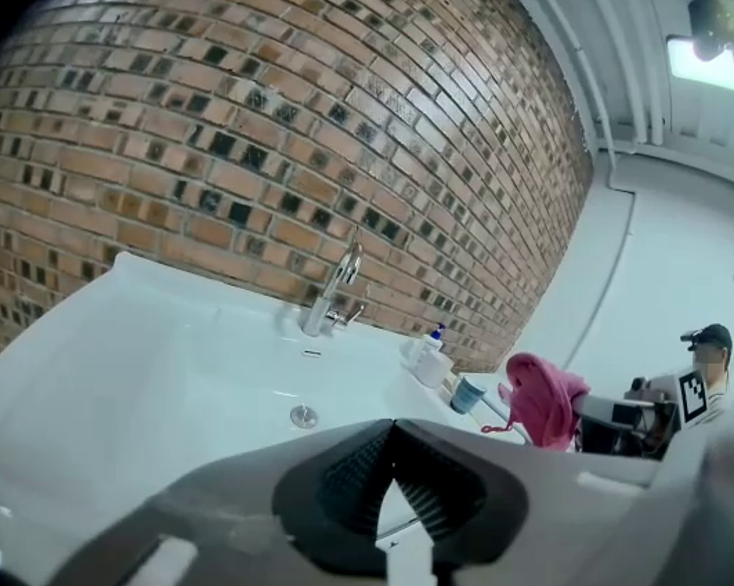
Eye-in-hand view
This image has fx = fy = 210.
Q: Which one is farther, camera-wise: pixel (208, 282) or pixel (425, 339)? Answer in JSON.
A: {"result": "pixel (425, 339)"}
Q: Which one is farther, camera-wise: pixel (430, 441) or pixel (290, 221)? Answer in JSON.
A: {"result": "pixel (290, 221)"}
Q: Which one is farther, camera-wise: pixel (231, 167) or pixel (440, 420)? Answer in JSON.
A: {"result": "pixel (440, 420)"}
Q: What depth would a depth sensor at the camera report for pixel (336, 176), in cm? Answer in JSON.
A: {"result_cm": 47.6}
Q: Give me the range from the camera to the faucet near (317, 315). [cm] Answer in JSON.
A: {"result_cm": 51.1}
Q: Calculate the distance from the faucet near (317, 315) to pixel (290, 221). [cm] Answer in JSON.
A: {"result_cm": 23.6}
